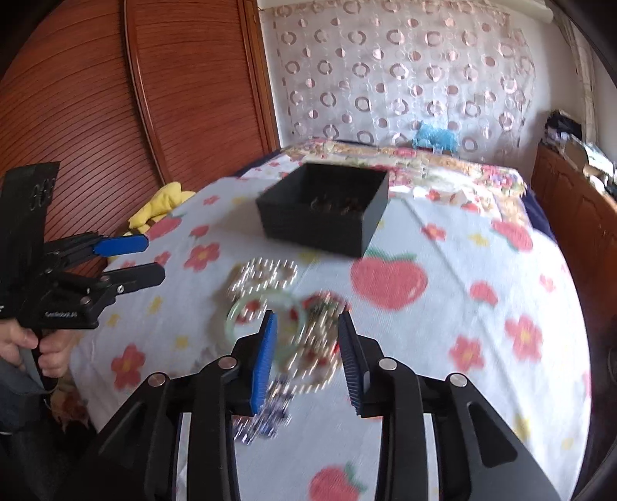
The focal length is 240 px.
Looking through the camera, the spot at pixel (281, 77) is about 174.5 centimetres away.
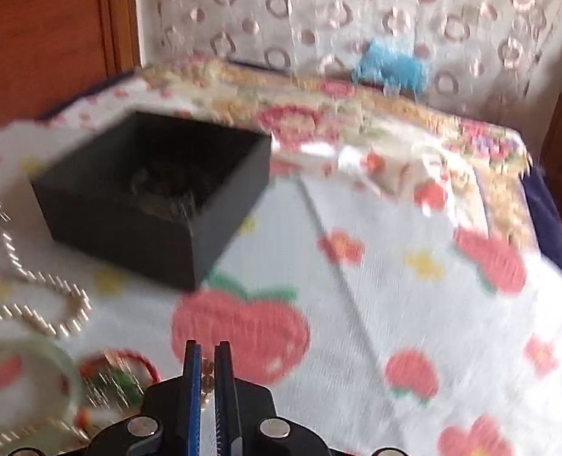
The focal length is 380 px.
Looking through the camera, the spot at pixel (168, 345) is about 19.2 centimetres away.
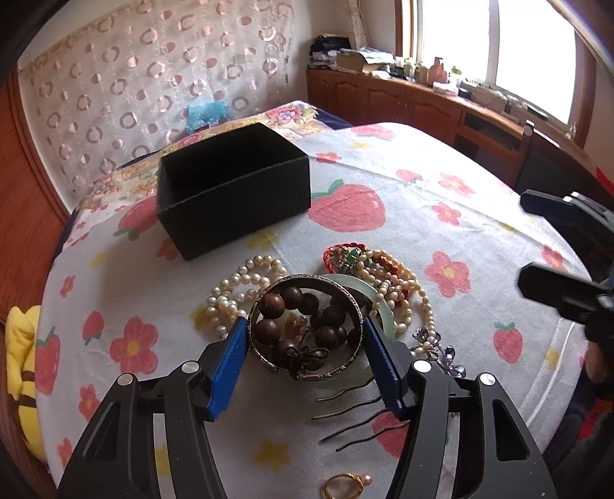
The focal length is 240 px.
Looking through the camera, the spot at pixel (346, 454) is about 9.6 centimetres away.
